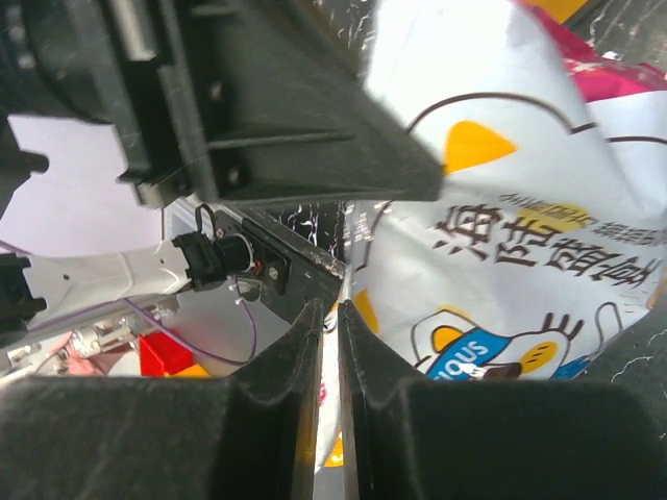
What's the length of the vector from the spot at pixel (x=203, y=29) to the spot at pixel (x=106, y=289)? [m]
0.435 m

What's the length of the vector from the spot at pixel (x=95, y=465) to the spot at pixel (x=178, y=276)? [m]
0.561 m

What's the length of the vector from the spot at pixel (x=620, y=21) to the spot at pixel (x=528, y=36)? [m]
0.260 m

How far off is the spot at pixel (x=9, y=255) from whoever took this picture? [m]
0.397 m

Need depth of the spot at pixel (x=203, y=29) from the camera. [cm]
12.1 cm

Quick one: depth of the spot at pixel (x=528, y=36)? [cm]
11.2 cm

